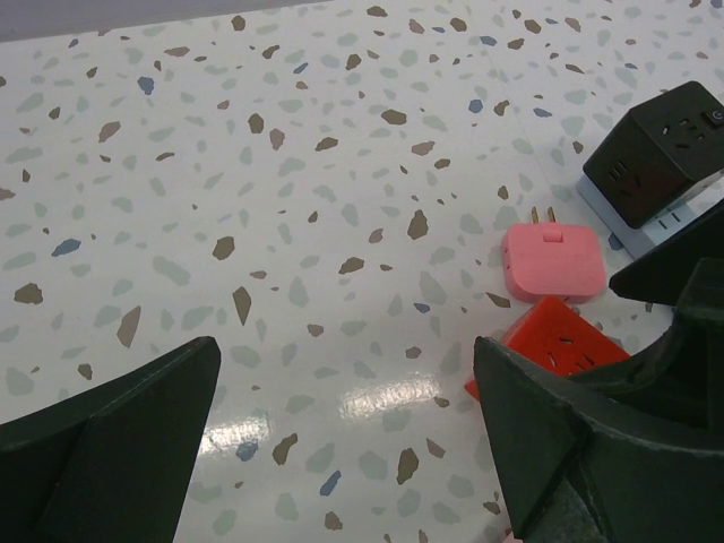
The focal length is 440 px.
### If you push the pink adapter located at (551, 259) toward the centre of the photo, on which side of it are you, right or left?
right

### Imagine looking back at the camera from the far side of the scene. Would the pink adapter be on your right or left compared to the black cube socket located at (660, 157)?
right

### In OpenGL-style texture coordinates with v = 0 at the bottom of the image, which has the greater v, the black cube socket located at (660, 157) or the light-blue power strip?
the black cube socket

